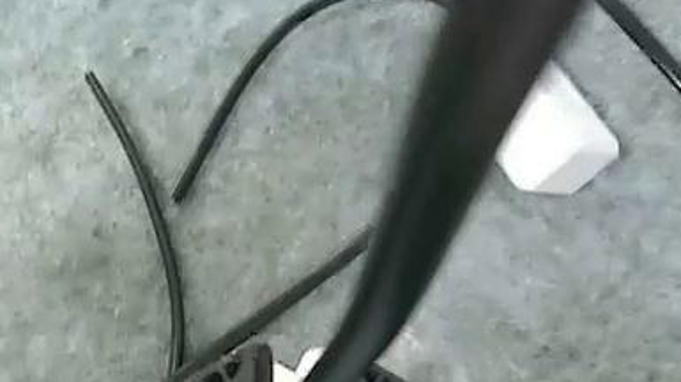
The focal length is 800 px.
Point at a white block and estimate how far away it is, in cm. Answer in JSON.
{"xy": [558, 142], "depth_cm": 21.9}
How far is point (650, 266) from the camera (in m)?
0.222
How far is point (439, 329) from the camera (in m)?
0.231
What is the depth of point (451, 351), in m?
0.228
